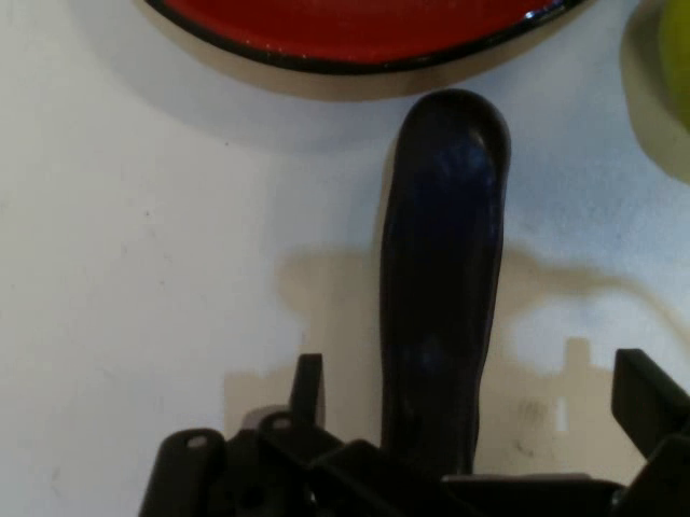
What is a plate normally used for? Holding or serving food
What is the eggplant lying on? The eggplant is lying on a white surface.
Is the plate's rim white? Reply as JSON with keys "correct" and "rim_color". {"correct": false, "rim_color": "black"}
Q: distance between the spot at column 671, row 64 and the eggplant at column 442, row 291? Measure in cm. 10
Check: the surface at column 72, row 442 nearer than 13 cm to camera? nope
